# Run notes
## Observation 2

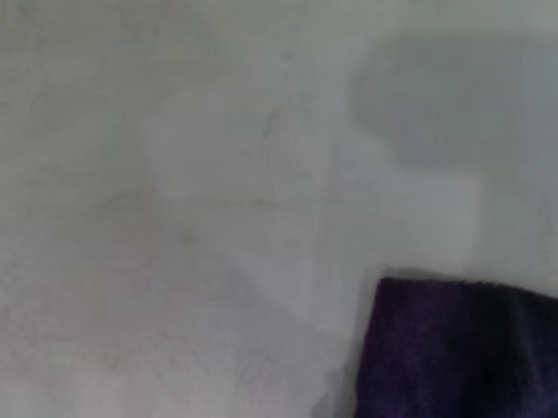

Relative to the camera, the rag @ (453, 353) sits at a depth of 0.224 meters.
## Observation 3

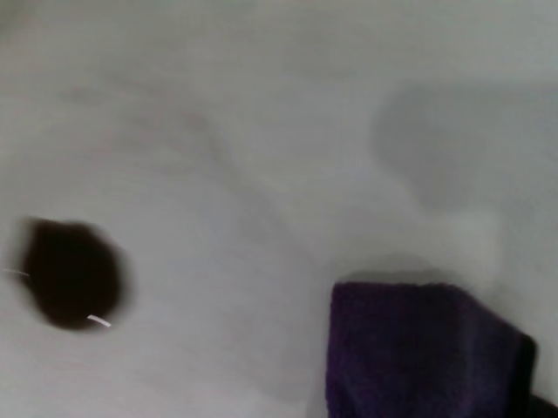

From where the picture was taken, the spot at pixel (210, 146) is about 0.237 meters away.
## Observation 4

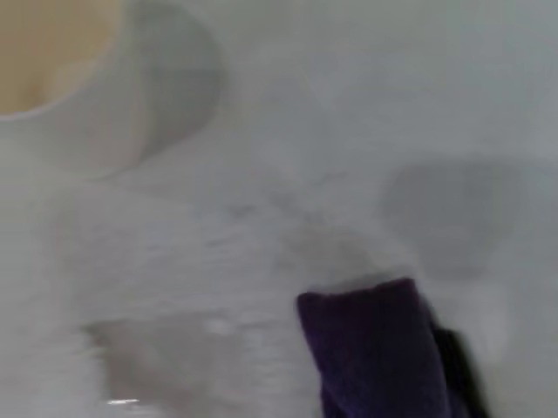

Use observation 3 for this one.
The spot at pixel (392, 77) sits 0.240 meters from the camera.
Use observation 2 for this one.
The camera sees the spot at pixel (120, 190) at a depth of 0.225 meters.
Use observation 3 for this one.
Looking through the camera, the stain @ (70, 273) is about 0.237 meters away.
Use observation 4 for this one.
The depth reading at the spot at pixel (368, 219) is 0.232 meters.
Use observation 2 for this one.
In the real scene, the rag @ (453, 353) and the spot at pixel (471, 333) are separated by 0.011 meters, point to point.
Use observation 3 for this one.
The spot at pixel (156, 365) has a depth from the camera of 0.239 meters.
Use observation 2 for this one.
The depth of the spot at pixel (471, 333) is 0.225 meters.
